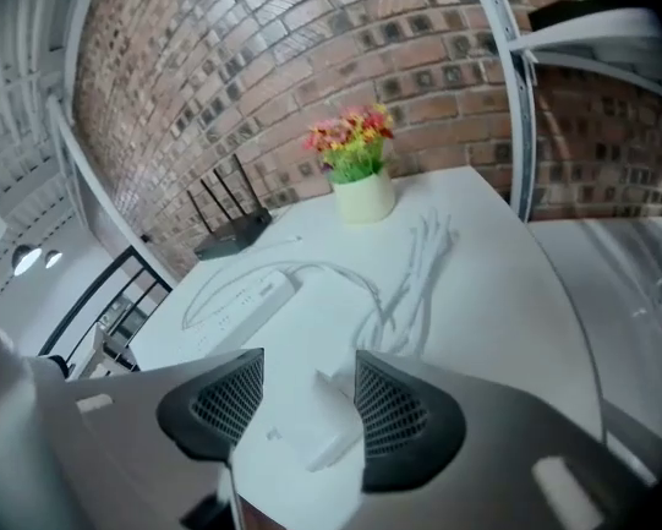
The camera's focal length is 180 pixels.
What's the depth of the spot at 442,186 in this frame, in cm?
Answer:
32.6 cm
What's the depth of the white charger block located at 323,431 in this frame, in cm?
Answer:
11.9 cm
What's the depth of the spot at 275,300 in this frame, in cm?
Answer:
24.1 cm
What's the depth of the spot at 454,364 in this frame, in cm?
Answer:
12.3 cm
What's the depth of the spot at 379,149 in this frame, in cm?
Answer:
26.0 cm
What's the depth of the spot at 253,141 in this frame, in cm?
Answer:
45.5 cm
